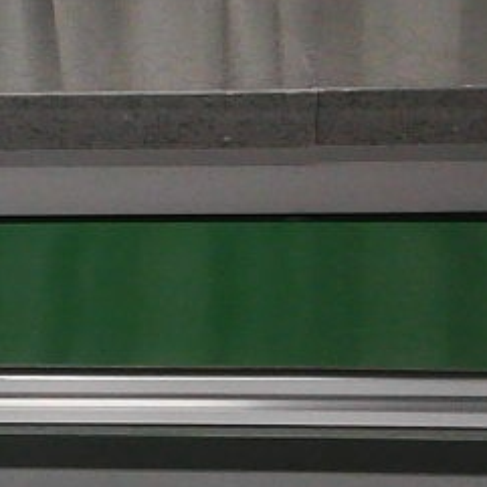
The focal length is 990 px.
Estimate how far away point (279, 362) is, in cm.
35.7
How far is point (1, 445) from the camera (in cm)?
43.7
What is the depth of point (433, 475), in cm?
41.0
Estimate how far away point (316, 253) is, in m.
0.453
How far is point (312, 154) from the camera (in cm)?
67.3
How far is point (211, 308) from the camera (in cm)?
40.3
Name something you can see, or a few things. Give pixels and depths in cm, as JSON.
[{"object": "green conveyor belt", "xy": [409, 298], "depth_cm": 40.4}]
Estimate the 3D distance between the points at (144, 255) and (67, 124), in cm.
23.2
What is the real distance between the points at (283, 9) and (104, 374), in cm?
96.7
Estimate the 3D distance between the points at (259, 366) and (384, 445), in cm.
10.2
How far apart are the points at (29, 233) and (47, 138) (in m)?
0.199
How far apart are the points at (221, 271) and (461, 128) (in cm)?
28.8
